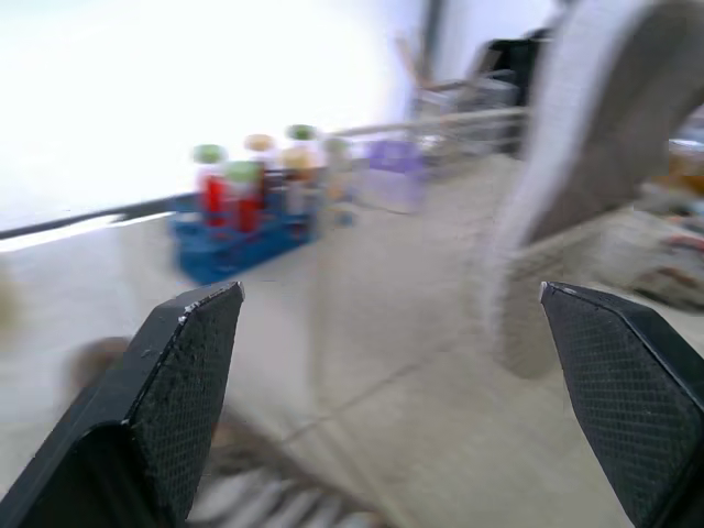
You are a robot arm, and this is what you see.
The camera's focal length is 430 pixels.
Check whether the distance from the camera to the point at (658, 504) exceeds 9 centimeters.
No
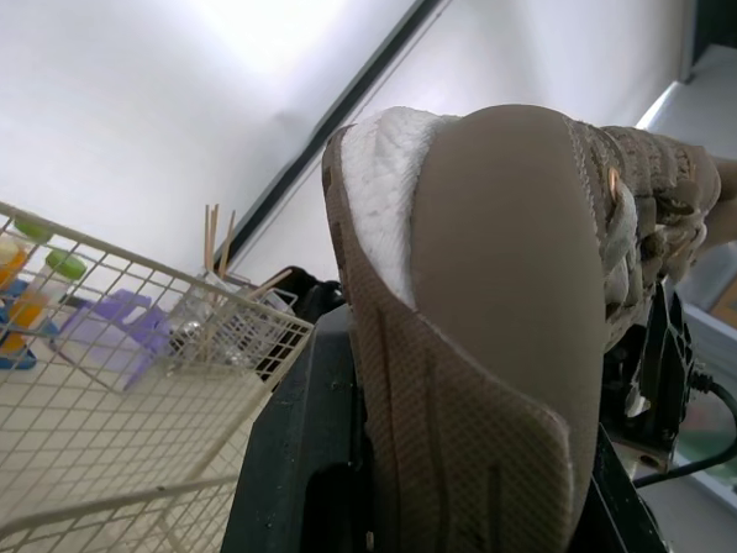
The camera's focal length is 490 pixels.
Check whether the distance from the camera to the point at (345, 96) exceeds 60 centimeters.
Yes
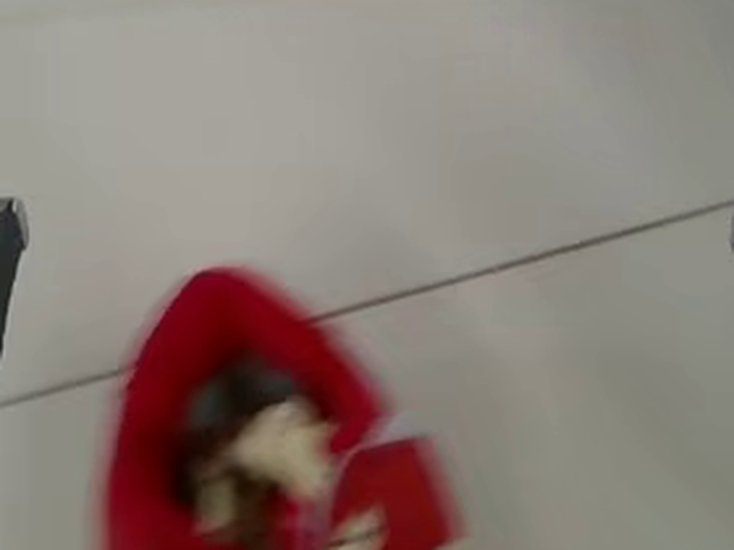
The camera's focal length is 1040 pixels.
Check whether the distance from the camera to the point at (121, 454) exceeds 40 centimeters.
No
